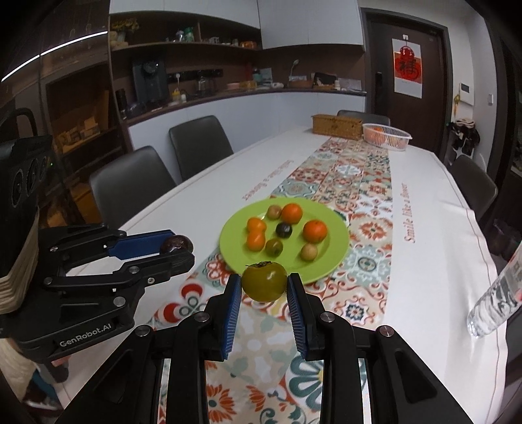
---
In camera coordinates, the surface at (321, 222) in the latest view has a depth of 32.3 cm.
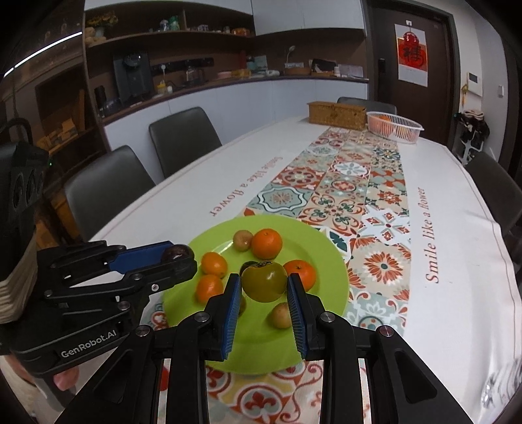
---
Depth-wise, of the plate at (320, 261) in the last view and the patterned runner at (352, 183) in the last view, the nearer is the plate.
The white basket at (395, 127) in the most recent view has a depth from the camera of 60.1 cm.
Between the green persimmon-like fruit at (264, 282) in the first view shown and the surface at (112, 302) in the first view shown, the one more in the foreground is the surface at (112, 302) in the first view shown.
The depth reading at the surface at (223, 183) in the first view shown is 55.9 cm.
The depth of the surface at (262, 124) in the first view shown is 167.9 cm.
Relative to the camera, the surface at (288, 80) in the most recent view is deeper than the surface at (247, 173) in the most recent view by 102.4 cm.
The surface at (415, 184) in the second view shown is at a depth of 37.3 cm.
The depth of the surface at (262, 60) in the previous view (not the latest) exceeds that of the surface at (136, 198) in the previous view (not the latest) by 102.1 cm.
